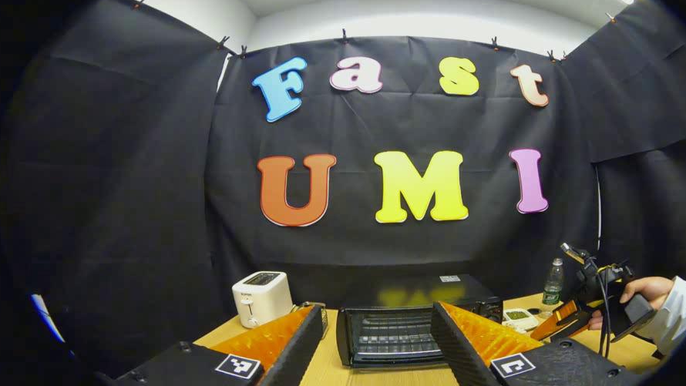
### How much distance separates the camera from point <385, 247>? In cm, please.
81.5

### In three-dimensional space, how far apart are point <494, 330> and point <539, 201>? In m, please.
0.936

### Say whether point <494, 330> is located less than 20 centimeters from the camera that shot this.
Yes

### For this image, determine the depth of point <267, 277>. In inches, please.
27.4

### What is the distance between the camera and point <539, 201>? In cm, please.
72.6

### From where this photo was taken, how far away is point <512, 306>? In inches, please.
22.4

